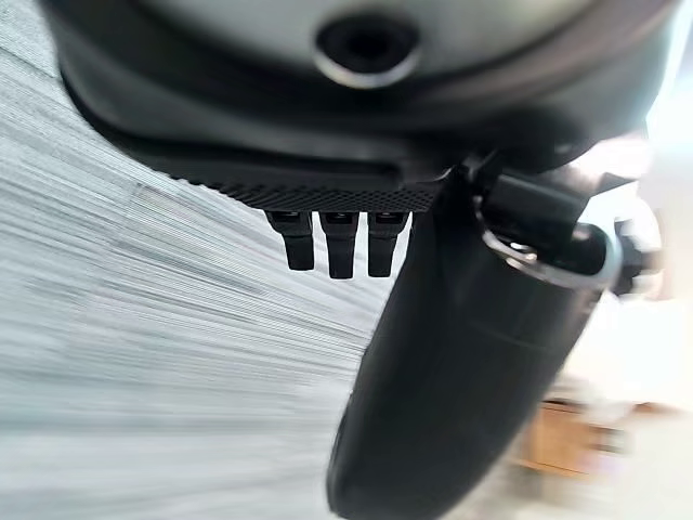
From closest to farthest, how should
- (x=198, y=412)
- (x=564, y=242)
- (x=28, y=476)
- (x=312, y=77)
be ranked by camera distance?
1. (x=312, y=77)
2. (x=564, y=242)
3. (x=28, y=476)
4. (x=198, y=412)

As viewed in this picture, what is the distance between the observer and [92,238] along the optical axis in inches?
22.08

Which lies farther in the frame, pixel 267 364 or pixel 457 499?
pixel 267 364

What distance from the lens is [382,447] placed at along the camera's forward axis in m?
0.080

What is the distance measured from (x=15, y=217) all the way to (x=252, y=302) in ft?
1.428

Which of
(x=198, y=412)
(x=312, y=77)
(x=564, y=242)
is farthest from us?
(x=198, y=412)

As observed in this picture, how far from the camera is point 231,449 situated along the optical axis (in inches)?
30.03

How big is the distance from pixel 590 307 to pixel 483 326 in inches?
0.81

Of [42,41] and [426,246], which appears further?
[42,41]

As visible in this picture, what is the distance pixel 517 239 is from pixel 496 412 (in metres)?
0.038

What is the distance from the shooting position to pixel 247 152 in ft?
0.205

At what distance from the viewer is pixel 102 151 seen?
0.569 m

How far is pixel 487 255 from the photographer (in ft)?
0.204

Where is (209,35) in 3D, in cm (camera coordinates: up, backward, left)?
(3.1, -4.3, 2.0)

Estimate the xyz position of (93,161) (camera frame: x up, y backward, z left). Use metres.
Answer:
(0.191, -0.561, 0.462)

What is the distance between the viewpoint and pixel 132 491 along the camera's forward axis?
2.018ft

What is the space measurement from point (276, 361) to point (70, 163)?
58.2cm

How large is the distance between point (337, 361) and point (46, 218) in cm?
76.2

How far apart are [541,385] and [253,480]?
938 millimetres

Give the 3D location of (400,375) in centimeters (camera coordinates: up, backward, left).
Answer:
(-2.4, -7.5, -0.9)

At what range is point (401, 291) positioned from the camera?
0.078m

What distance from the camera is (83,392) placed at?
21.91 inches
